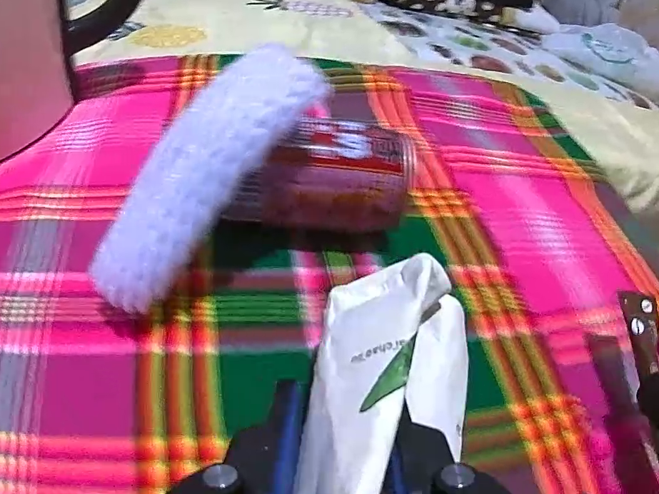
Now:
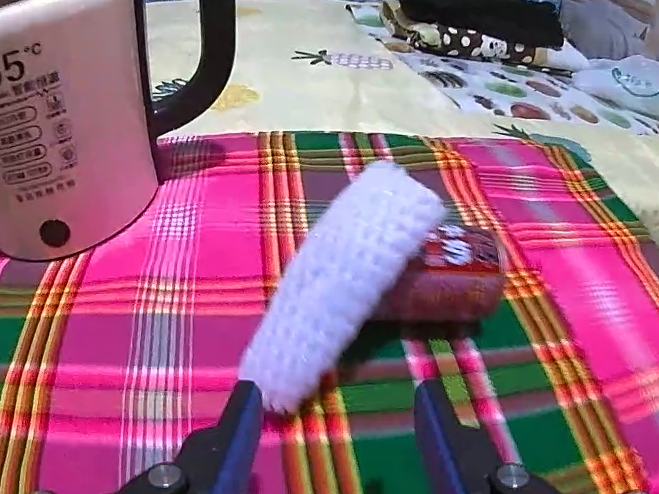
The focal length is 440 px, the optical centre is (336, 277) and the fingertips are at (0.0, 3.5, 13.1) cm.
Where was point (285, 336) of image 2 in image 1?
[138, 224]
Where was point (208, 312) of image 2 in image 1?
[91, 217]
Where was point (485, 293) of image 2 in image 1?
[386, 194]
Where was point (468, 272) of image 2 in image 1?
[363, 168]
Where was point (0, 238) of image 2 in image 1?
out of view
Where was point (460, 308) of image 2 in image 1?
[356, 211]
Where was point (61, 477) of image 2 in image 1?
out of view
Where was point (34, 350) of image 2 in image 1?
out of view
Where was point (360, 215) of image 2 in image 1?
[228, 91]
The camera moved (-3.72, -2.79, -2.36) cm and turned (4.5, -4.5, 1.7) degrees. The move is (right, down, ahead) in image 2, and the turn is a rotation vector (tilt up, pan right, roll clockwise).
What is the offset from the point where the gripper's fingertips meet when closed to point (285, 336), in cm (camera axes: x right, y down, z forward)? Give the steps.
Match in image 1: (138, 224)
Lens distortion: too large to triangulate
Depth by eye ≈ 16.6 cm
Right of the camera = (x − centre x) × depth / focal length = (285 − 336) × 16.6 / 440 = -1.9 cm
Down from the camera = (y − centre y) × depth / focal length = (336 − 277) × 16.6 / 440 = 2.2 cm
From the fingertips = (right, down, depth) − fingertips = (-1.9, 2.2, 16.6) − (0.0, 3.5, 13.1) = (-1.9, -1.3, 3.5) cm
Is that point where the fingertips would close? no
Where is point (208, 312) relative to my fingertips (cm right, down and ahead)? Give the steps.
Match in image 1: (91, 217)
Lens distortion: too large to triangulate
Depth by eye ≈ 21.8 cm
Right of the camera ≈ -6.6 cm
Down from the camera ≈ 1.8 cm
From the fingertips = (right, down, depth) − fingertips = (-6.6, 1.8, 21.8) − (0.0, 3.5, 13.1) = (-6.6, -1.7, 8.7) cm
Is that point where the fingertips would close? no
